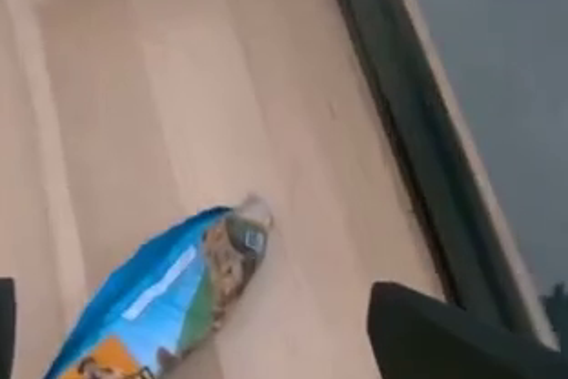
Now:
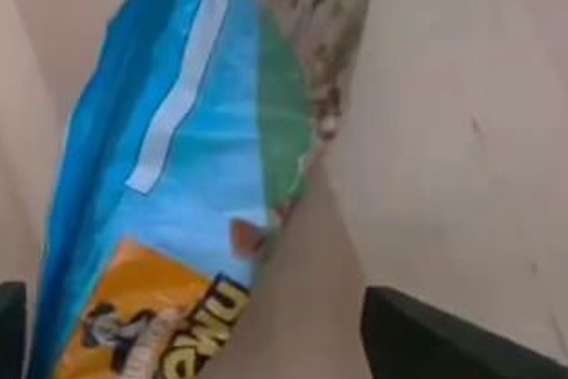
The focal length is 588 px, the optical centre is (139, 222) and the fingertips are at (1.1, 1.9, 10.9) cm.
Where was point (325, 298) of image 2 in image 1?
out of view
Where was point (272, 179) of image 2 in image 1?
[182, 336]
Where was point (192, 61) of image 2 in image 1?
[170, 275]
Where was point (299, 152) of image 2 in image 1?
[199, 330]
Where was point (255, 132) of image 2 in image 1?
[184, 314]
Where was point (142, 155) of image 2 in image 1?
[134, 305]
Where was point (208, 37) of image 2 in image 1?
[181, 268]
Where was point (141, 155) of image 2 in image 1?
[133, 304]
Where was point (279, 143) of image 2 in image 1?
[191, 323]
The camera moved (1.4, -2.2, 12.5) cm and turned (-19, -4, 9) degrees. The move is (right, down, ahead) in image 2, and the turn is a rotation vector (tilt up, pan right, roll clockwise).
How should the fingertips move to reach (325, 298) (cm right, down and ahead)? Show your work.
Same point in image 1: out of view, so can't triangulate
Estimated depth ≈ 12.0 cm
Right of the camera = (x − centre x) × depth / focal length = (325 − 139) × 12.0 / 588 = 3.8 cm
Down from the camera = (y − centre y) × depth / focal length = (298 − 222) × 12.0 / 588 = 1.6 cm
Offset = (right, down, depth) − fingertips = (3.8, 1.6, 12.0) − (1.1, 1.9, 10.9) = (2.7, -0.3, 1.1) cm
Would closing now pinch that exact spot? maybe
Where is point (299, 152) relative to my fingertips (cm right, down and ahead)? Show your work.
Same point in image 1: (199, 330)
Lens distortion: small
Corrected for the turn = (199, 330) rotated by (19, 4, -9) degrees = (242, 120)
Shift in x = 242 − 299 = -57 px
Pixels from centre = 242 − 139 = 103 px
Depth = (focal length × move right − pixels from centre × move ahead) / shift = (588 × 1.4 − 103 × 12.5) / (-57) = (823.2 − 1287.5) / (-57) = -464.3 / (-57) = 8.1 cm
Right of the camera = (x − centre x) × depth / focal length = (299 − 139) × 8.1 / 588 = 2.2 cm
Down from the camera = (y − centre y) × depth / focal length = (152 − 222) × 8.1 / 588 = -1.0 cm
Offset = (right, down, depth) − fingertips = (2.2, -1.0, 8.1) − (1.1, 1.9, 10.9) = (1.1, -2.9, -2.8) cm
Would closing now pinch that exact spot? no
